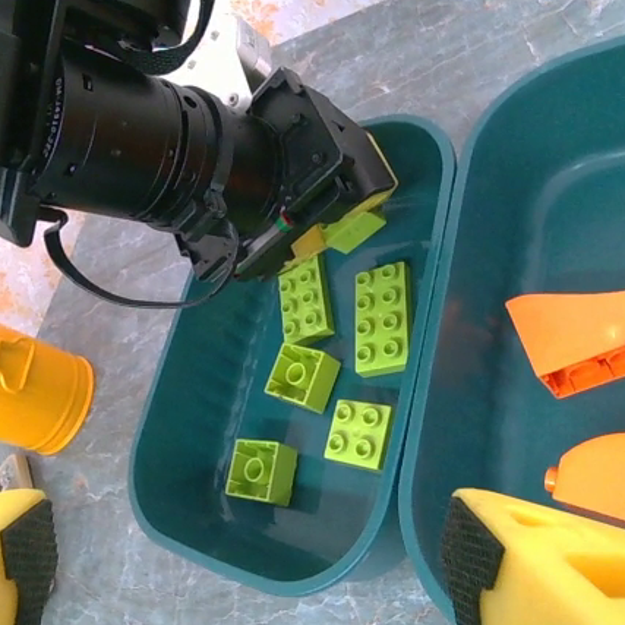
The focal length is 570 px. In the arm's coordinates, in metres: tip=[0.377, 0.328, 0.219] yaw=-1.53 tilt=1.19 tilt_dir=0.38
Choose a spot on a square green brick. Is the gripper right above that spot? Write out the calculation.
Square green brick: at (359, 436)
Where the gripper would land: (577, 619)
Gap right in the picture ~ -0.072 m
Gap up in the picture ~ 0.085 m
Picture right, in the arm's axes = (cos(yaw), sin(yaw)) = (cos(-1.53), sin(-1.53)) = (0.041, -0.999)
Picture up, in the arm's axes = (-sin(yaw), cos(yaw)) = (0.999, 0.041)
Move = gap right * picture right + gap up * picture up = -0.072 * (0.041, -0.999) + 0.085 * (0.999, 0.041) = (0.082, 0.075) m
New position = tip + move = (0.377, 0.328) + (0.082, 0.075) = (0.459, 0.403) m
Distance to move = sqrt(0.082**2 + 0.075**2) = 0.111 m
Lined up (within 0.02 m)? 0.111 >= 0.02, so no
